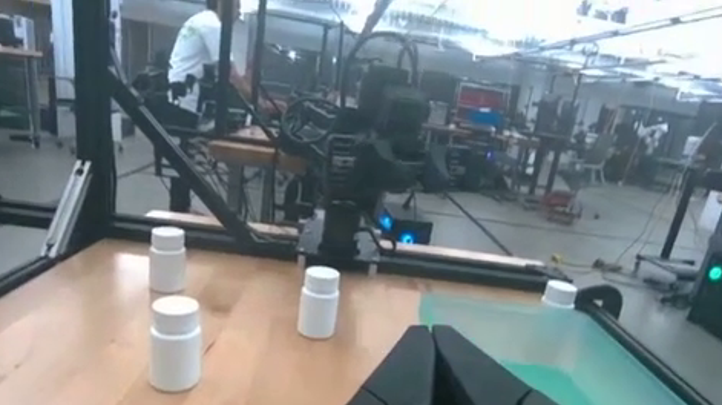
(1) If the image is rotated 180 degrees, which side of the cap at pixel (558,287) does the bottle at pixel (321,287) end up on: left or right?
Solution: right
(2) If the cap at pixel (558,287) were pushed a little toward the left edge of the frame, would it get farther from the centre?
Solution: no
